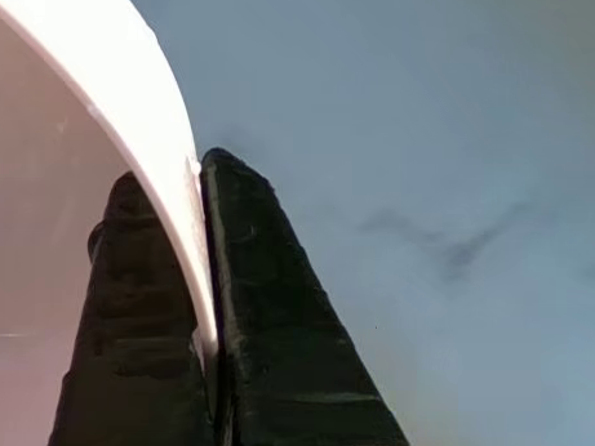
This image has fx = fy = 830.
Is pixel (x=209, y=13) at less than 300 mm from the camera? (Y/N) N
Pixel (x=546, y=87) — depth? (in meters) 0.500 m
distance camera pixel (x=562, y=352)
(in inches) 21.8 in
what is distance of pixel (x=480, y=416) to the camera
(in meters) 0.560 m
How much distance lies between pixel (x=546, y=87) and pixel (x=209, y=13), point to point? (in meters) 0.193 m
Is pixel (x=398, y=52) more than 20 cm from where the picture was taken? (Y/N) Y
